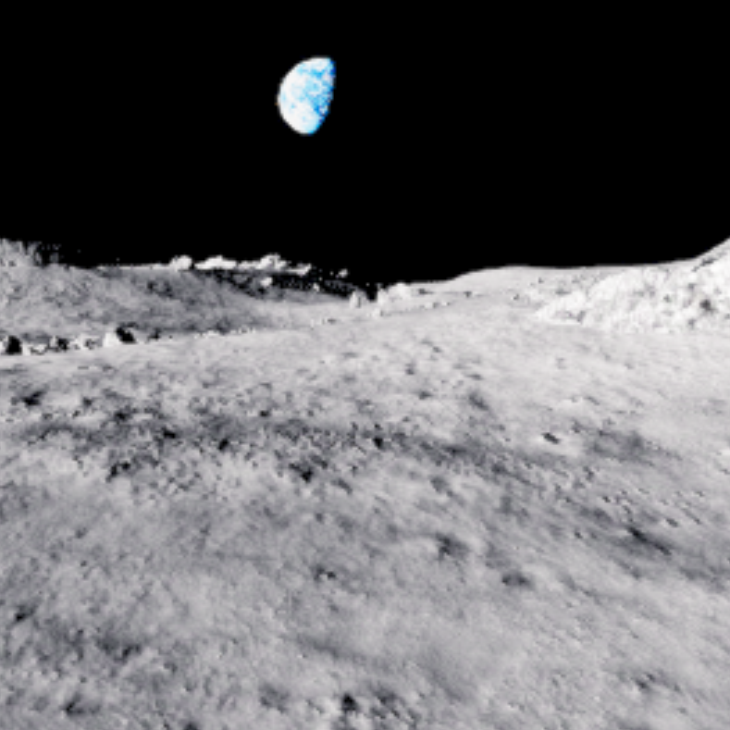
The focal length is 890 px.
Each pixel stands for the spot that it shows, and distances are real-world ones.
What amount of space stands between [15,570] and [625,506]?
9.82 metres

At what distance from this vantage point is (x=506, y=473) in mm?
18299

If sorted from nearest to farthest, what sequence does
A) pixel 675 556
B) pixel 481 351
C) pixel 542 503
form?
pixel 675 556
pixel 542 503
pixel 481 351

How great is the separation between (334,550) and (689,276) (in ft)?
65.2

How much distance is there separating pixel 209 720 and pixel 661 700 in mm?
5034

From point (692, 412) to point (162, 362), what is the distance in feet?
80.8

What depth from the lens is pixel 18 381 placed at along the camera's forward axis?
35830 millimetres

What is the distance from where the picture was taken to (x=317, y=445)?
21312 millimetres

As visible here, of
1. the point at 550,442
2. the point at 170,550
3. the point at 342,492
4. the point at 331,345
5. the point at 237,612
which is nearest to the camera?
the point at 237,612

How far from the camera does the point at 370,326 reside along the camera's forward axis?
144 feet

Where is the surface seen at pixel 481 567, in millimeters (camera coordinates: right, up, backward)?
(1875, -3149, -13904)

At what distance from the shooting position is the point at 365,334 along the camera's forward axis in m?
41.5

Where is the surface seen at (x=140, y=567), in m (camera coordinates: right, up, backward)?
(-3.12, -2.95, -14.27)

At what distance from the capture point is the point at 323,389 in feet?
94.9

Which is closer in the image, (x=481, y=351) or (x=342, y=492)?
(x=342, y=492)

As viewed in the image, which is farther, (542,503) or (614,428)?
(614,428)

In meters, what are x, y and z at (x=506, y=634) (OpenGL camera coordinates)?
(1.92, -3.56, -11.79)

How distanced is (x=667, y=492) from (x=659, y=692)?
6.89 meters

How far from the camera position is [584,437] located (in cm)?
2060

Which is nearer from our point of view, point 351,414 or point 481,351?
point 351,414

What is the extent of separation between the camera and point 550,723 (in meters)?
9.86

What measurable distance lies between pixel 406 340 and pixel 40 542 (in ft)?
78.4

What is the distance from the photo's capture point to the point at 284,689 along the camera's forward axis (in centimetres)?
1086
